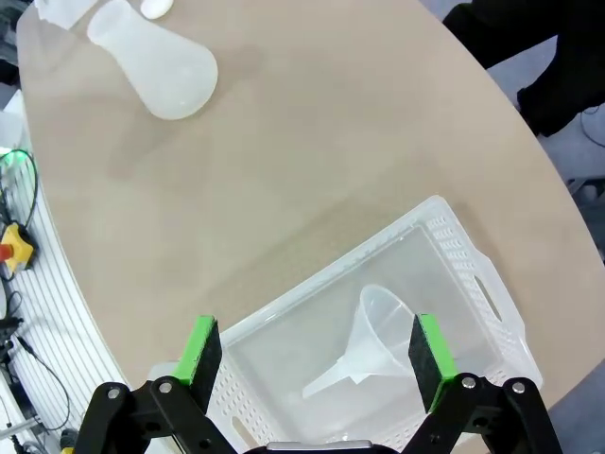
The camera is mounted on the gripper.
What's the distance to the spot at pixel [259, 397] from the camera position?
Close to 36.2cm.
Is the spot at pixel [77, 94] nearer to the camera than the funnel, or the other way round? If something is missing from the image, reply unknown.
The closer one is the funnel.
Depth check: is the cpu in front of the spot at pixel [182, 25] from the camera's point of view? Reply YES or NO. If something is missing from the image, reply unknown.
unknown
